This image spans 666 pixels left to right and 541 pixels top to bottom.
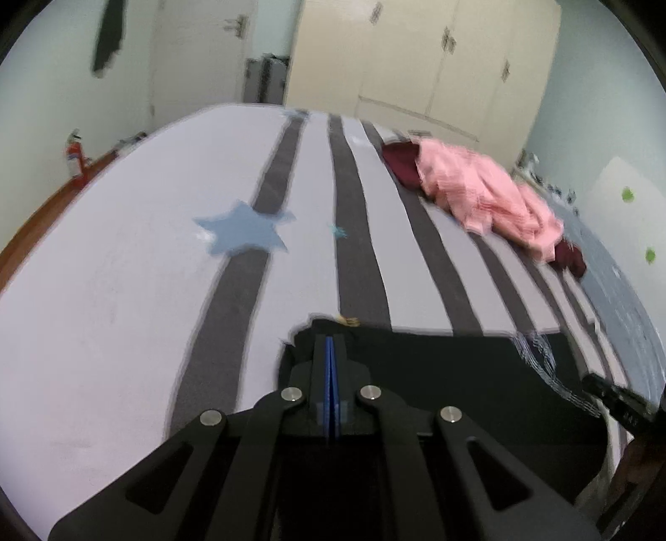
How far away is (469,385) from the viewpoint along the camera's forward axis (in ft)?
0.438

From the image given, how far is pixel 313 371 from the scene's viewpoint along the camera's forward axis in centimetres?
8.9

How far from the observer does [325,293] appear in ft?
0.653

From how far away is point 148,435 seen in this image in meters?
0.094

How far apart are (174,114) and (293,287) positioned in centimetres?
224.8

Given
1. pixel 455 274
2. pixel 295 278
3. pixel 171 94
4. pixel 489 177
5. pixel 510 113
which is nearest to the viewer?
pixel 295 278

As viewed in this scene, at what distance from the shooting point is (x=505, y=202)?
0.382 m

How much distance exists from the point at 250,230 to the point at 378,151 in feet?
1.270

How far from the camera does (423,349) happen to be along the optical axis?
15.3 cm

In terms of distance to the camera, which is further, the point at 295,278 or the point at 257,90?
the point at 257,90

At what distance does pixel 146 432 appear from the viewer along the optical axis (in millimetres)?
95

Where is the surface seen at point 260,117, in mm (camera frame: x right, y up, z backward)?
(-184, 393, -558)

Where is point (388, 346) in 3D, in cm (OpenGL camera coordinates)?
(3.5, -4.7, -15.2)

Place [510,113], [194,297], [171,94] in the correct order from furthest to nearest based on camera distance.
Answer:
1. [171,94]
2. [510,113]
3. [194,297]

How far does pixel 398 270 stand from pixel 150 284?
0.724ft

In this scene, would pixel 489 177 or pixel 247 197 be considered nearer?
pixel 247 197

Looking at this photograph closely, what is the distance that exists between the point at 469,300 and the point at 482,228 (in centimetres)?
19.4

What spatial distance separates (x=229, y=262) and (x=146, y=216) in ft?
0.419

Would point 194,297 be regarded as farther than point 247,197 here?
No

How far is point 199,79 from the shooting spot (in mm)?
1360

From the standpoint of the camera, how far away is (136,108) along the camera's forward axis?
128.8cm

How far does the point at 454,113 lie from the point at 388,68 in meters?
0.473

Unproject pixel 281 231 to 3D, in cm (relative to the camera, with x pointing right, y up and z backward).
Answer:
(-4.9, 3.7, -24.3)
